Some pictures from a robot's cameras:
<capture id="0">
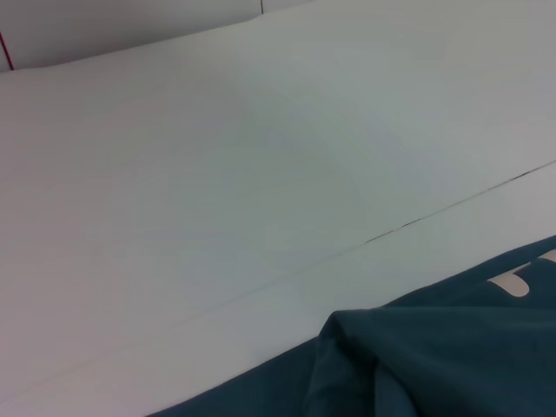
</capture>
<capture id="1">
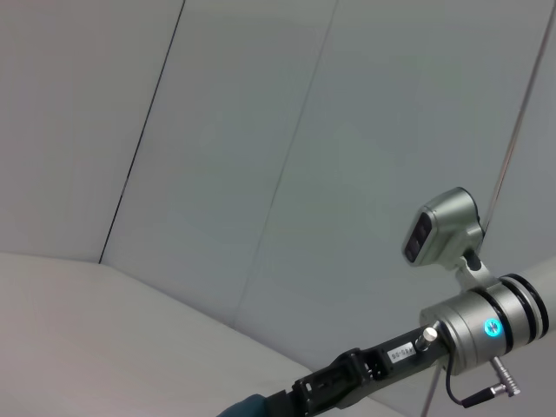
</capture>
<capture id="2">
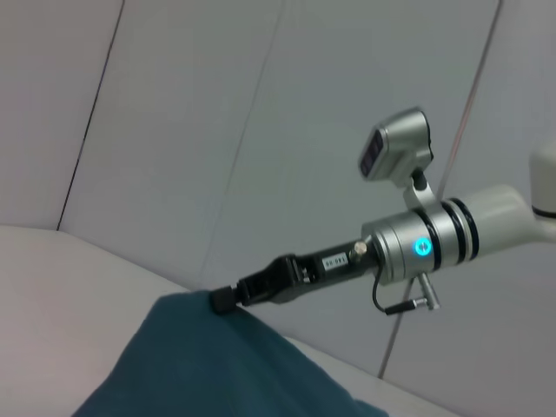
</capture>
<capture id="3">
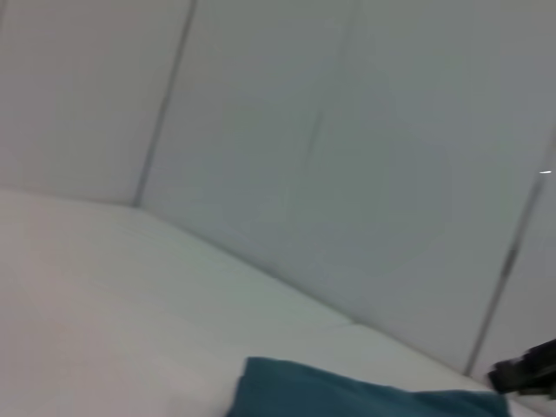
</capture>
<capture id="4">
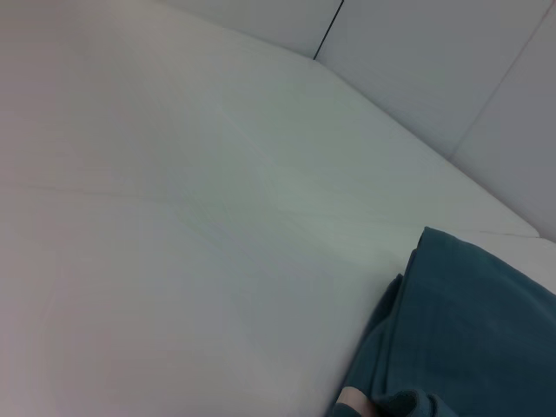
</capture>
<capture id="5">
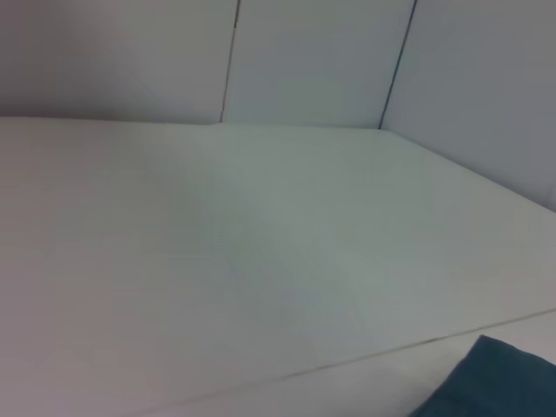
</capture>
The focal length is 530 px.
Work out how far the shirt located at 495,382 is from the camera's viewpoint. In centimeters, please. Somewhere near 40.6 cm.
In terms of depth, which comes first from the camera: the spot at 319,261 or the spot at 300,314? The spot at 300,314 is the nearer one.
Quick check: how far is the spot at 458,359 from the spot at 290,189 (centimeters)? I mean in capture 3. Around 41.5 cm.
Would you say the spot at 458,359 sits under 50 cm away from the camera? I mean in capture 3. No.
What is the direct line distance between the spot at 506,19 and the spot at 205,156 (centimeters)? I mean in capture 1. About 62.5 cm.
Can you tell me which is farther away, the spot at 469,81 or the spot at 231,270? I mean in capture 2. The spot at 231,270 is more distant.
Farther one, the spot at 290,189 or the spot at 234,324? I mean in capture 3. Farther: the spot at 290,189
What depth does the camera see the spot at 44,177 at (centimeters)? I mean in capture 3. It's roughly 102.9 cm from the lens.
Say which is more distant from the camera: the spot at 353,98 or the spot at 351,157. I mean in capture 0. It would be the spot at 353,98.
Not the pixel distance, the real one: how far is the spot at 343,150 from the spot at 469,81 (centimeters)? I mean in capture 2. It's about 22.7 cm.
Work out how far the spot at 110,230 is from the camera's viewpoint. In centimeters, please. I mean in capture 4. Close to 30.0 cm.
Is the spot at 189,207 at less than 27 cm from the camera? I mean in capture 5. No.
